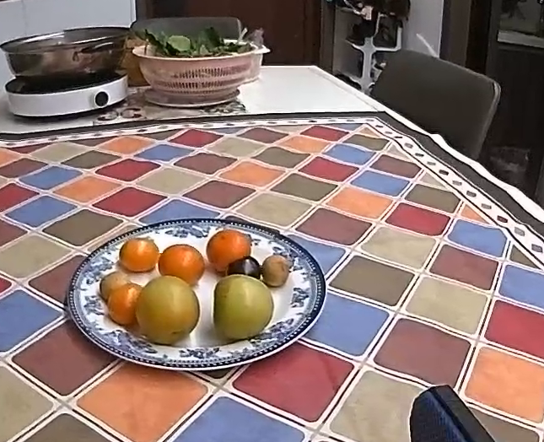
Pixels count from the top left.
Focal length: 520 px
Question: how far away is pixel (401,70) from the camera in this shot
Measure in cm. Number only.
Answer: 110.3

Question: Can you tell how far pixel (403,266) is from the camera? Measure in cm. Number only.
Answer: 50.3

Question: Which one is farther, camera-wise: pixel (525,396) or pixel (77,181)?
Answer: pixel (77,181)

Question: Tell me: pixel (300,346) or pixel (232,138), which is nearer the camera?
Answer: pixel (300,346)

